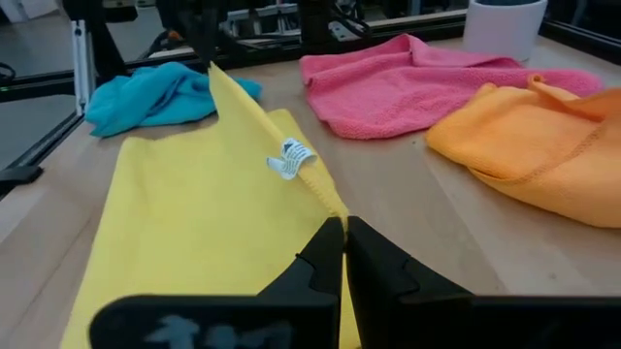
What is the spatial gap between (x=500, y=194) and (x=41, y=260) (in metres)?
0.36

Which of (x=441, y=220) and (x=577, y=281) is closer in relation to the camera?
(x=577, y=281)

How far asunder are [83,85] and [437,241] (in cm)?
52.6

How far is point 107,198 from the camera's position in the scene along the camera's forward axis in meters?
0.29

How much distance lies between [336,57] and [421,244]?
0.35 m

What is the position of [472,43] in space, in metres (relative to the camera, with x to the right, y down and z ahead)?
(0.231, -0.191, 0.451)

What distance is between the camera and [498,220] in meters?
0.22

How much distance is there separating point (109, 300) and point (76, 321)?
0.02 meters

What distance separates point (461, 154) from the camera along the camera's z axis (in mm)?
262

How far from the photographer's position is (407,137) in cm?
31.9

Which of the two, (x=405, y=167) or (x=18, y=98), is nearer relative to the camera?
(x=405, y=167)

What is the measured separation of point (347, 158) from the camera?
0.992 ft

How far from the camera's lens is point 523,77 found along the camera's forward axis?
13.65 inches

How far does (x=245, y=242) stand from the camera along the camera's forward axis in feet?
0.74

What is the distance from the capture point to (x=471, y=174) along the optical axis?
10.40 inches

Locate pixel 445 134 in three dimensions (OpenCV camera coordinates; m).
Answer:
(0.119, -0.037, 0.279)

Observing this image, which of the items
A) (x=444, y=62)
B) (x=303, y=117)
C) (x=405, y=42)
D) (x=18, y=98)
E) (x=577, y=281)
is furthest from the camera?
(x=18, y=98)
